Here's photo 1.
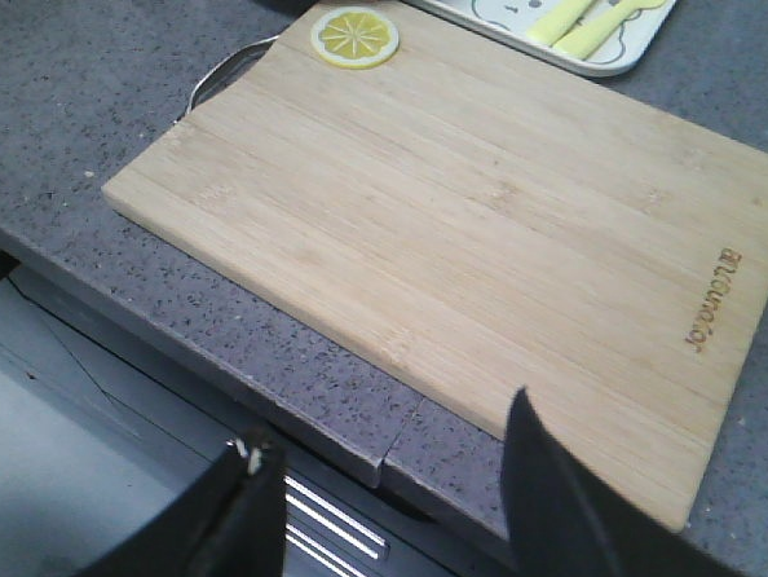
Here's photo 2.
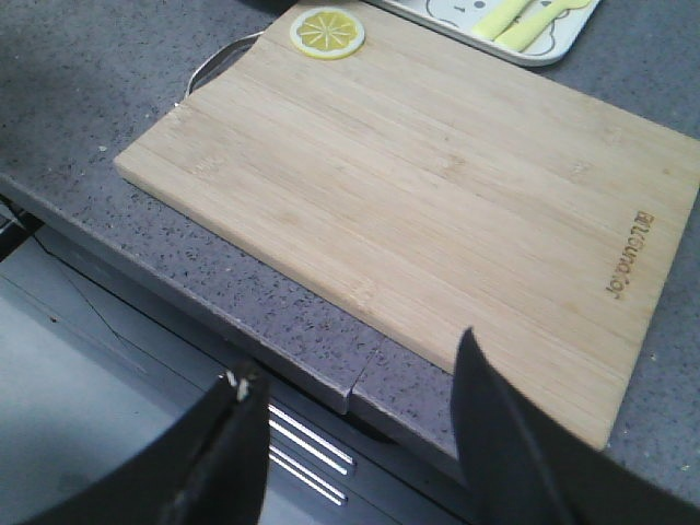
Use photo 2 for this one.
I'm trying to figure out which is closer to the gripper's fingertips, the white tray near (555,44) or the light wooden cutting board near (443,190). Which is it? the light wooden cutting board
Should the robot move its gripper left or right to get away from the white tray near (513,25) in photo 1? left
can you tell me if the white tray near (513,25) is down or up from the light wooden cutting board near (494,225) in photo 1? up
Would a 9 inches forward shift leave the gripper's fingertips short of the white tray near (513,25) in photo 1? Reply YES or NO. YES
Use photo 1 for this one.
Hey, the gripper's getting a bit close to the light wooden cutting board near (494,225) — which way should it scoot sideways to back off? left
